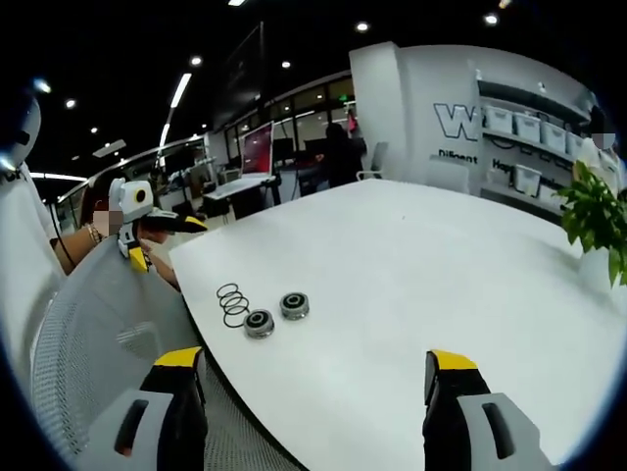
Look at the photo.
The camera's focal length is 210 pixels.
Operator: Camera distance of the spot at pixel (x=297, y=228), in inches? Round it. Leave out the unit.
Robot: 23
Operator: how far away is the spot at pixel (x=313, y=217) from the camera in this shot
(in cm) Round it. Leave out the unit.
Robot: 64
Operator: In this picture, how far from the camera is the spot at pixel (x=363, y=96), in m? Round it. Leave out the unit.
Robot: 2.10
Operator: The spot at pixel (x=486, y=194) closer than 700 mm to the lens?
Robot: no
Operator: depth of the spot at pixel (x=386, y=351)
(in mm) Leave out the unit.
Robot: 214
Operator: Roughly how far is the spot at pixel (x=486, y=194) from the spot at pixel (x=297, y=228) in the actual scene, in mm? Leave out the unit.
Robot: 1927
